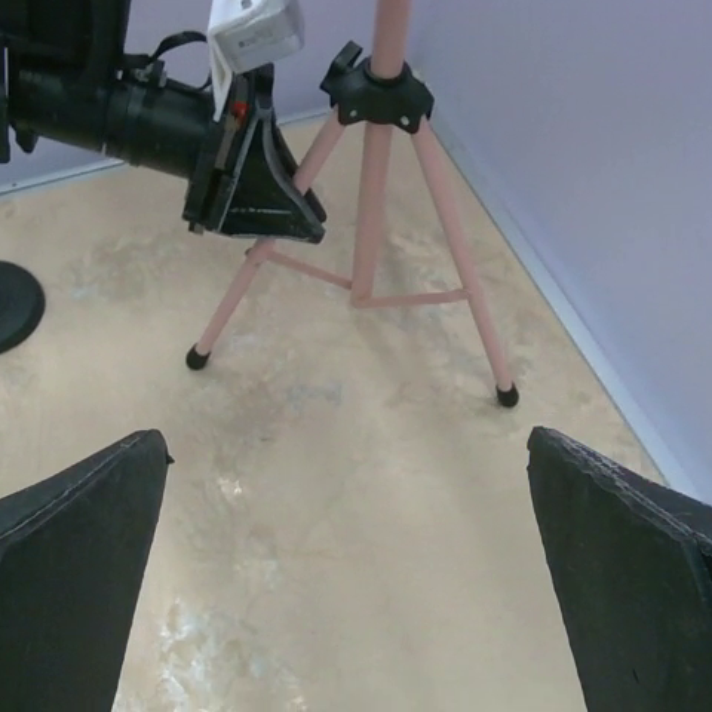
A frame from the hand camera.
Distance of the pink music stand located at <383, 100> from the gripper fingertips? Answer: 31.4 centimeters
